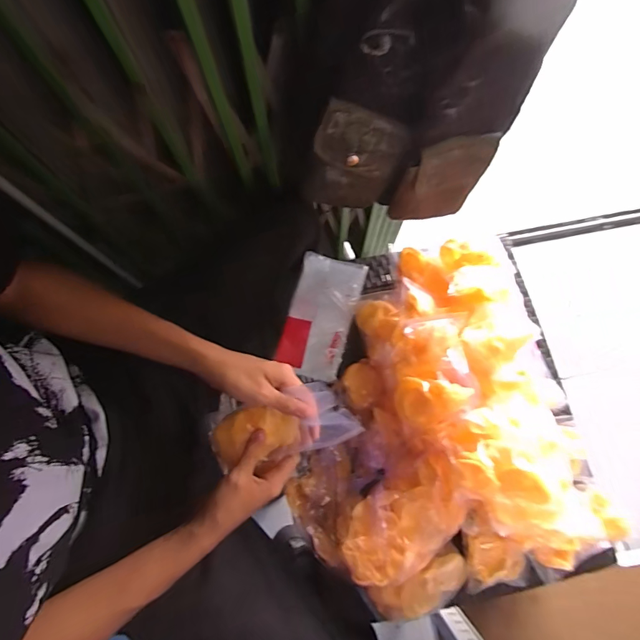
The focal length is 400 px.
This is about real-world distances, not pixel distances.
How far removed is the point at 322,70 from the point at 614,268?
44.39 inches

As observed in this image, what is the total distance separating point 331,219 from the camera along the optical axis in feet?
2.866

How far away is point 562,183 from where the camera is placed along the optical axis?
1.183 m

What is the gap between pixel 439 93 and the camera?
0.394 meters

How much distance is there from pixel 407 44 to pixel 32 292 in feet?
1.429

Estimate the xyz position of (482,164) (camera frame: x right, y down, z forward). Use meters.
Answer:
(0.226, -0.217, 0.547)

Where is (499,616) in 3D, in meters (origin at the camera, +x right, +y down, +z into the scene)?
(0.346, 0.569, 0.764)

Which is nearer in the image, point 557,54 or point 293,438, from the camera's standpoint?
point 293,438

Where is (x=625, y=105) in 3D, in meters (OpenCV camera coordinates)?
(0.918, -0.644, 1.171)

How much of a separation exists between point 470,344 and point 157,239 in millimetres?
628

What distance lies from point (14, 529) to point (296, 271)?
1.514ft

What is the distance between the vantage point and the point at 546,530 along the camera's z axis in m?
0.512

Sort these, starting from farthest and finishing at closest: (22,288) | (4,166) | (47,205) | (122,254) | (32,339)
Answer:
(122,254), (47,205), (4,166), (32,339), (22,288)

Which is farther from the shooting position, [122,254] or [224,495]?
[122,254]

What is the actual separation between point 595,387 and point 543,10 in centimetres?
99.2

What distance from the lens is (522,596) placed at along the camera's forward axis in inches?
31.26

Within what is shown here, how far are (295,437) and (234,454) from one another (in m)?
0.072

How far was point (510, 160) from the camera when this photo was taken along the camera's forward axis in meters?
1.159

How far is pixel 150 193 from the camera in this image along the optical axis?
64.5cm

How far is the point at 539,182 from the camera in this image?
117.6cm

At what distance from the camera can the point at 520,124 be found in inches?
45.13

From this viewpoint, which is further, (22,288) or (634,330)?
(634,330)

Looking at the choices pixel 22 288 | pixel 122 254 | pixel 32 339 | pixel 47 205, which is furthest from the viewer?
pixel 122 254
